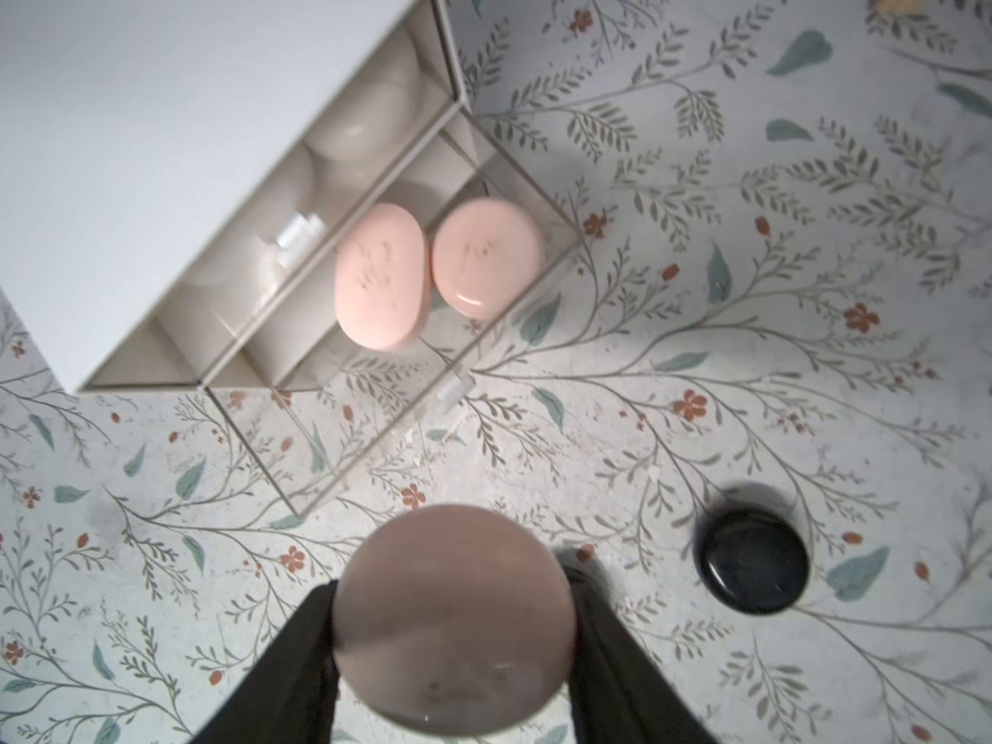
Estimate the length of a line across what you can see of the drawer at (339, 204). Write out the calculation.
Actual size ≈ 15.0 cm
Opposite edges: (178, 390), (458, 68)
Size in the image = √((458 − 178)² + (390 − 68)²) = 427 px
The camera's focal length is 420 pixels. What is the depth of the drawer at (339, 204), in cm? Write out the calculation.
Depth = focal length × actual size / size in the image = 420 × 15.0 / 427 = 14.8 cm
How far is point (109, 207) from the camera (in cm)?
12.8
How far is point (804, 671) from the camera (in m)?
0.21
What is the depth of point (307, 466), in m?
0.27
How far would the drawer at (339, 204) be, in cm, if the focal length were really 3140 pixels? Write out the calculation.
Depth = focal length × actual size / size in the image = 3140 × 15.0 / 427 = 110.3 cm
